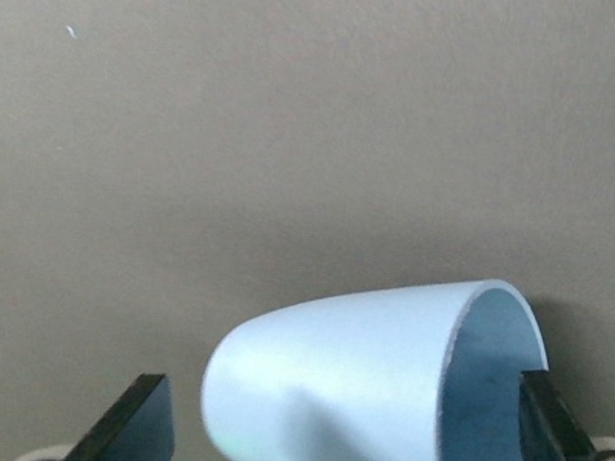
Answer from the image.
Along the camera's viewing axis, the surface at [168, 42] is 11.7 in out.
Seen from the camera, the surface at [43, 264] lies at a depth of 14.8 in.
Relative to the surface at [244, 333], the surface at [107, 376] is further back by 5.5 in.
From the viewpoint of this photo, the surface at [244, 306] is 11.2 in away.
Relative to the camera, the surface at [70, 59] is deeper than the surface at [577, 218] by 6.0 in.
